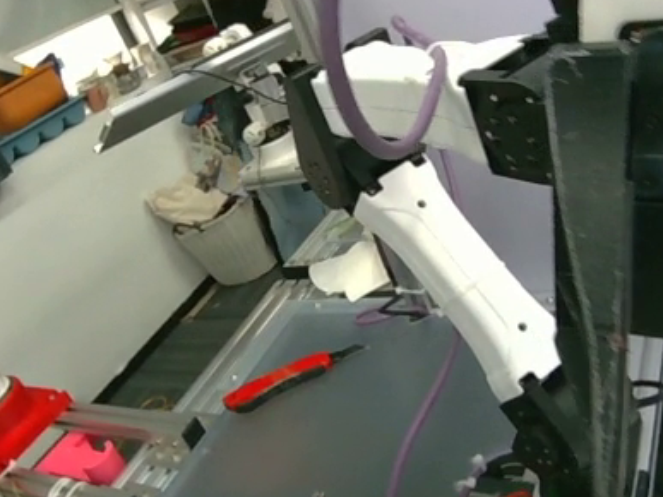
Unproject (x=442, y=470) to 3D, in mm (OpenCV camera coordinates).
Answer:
(106, 212, 661)

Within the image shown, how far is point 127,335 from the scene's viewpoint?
105.08 inches

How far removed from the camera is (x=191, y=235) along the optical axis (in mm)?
2838

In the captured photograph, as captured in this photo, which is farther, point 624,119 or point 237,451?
point 237,451

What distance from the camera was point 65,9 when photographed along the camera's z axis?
2602mm

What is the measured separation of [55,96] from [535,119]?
8.181 ft

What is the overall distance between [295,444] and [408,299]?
9.78 inches

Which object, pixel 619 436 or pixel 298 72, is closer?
pixel 619 436

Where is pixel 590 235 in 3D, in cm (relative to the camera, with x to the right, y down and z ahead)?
(6.8, -0.4, 18.0)

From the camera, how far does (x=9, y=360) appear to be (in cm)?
224.9

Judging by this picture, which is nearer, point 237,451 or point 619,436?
point 619,436

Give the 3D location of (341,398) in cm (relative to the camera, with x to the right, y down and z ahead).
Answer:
(1.2, 17.6, 80.6)

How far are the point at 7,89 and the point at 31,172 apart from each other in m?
0.298

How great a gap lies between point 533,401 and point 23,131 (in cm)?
229.4

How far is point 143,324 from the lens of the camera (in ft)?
8.987

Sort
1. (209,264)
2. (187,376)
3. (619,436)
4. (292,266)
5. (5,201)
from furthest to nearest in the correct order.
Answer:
(209,264)
(187,376)
(5,201)
(292,266)
(619,436)

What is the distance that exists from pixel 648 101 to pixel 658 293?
0.207 ft

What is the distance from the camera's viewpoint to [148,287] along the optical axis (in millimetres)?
2775

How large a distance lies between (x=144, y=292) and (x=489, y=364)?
241.4 centimetres

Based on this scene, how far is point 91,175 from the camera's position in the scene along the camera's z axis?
8.512 feet

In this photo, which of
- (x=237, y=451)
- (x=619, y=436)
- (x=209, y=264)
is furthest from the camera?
(x=209, y=264)

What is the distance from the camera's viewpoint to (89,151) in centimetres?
260.6

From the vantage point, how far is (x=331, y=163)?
1.735 feet
